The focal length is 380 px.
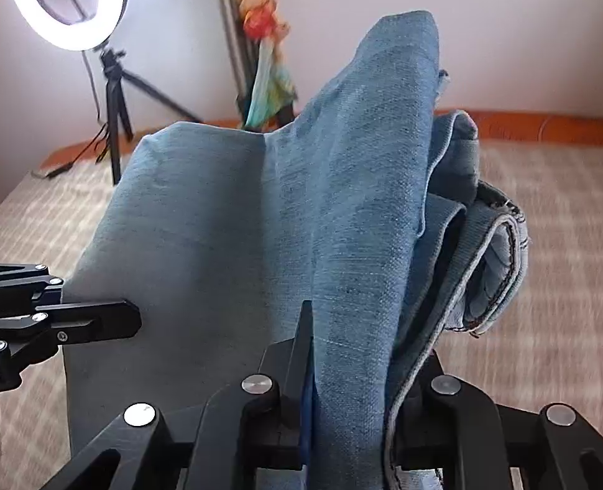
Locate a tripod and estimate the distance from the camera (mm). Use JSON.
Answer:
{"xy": [115, 89], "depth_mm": 474}

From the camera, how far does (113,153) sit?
0.496 m

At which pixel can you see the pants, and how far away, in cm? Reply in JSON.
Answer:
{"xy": [277, 227], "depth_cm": 18.1}

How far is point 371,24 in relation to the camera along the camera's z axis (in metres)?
0.381

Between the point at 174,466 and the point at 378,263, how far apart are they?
6.6cm

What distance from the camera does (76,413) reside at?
0.525 feet

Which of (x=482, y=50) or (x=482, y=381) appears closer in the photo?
(x=482, y=381)

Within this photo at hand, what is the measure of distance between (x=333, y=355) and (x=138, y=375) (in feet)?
0.414

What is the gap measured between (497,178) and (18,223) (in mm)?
748

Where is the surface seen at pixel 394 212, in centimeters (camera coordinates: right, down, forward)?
(2.1, -0.7, 8.6)

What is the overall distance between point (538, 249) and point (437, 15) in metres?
0.276

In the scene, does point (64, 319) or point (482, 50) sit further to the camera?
point (482, 50)

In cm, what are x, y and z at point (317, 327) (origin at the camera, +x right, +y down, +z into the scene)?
(0.4, 2.0, 9.3)

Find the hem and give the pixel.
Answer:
[508, 239]

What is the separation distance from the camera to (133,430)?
0.216ft

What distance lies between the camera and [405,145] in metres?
0.090

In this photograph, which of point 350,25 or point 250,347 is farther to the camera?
point 350,25

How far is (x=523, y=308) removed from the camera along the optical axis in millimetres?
239

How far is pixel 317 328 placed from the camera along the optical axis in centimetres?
9.2

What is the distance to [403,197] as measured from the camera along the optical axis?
0.086 metres
